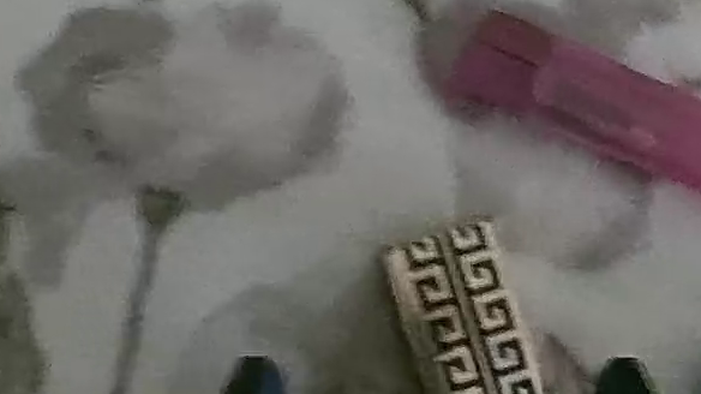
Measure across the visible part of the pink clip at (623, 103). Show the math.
Physical size ≈ 2.0 cm
Endpoints: (602, 160), (636, 70)
Apparent size = √((636 − 602)² + (160 − 70)²) = 96 px
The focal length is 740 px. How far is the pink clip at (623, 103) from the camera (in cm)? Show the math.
Depth = focal length × physical size ÷ apparent size = 740 × 2.0 ÷ 96 = 15.4 cm
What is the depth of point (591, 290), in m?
0.144
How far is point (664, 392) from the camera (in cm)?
14.1
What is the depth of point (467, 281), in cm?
12.6
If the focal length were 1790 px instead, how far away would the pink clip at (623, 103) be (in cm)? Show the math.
Depth = focal length × physical size ÷ apparent size = 1790 × 2.0 ÷ 96 = 37.3 cm
